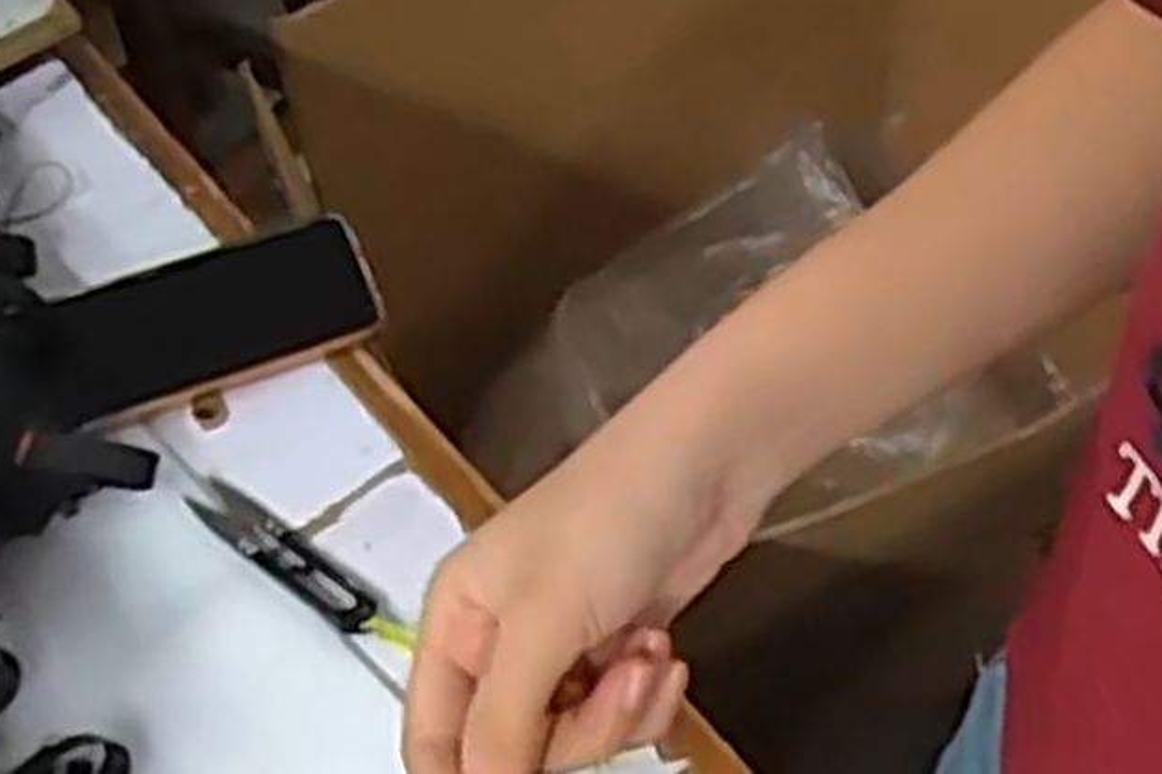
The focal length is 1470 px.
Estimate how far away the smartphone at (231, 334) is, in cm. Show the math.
Edges: (45, 372), (370, 270)
True size across the view ≈ 15.7 cm
Apparent size = √((370 - 45)² + (372 - 270)²) = 341 px
Distance = focal length · true size / apparent size = 1470 · 15.7 / 341 = 67.7 cm
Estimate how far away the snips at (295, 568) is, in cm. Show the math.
Edges: (188, 496), (365, 632)
True size across the view ≈ 9.3 cm
Apparent size = √((365 - 188)² + (632 - 496)²) = 223 px
Distance = focal length · true size / apparent size = 1470 · 9.3 / 223 = 61.3 cm
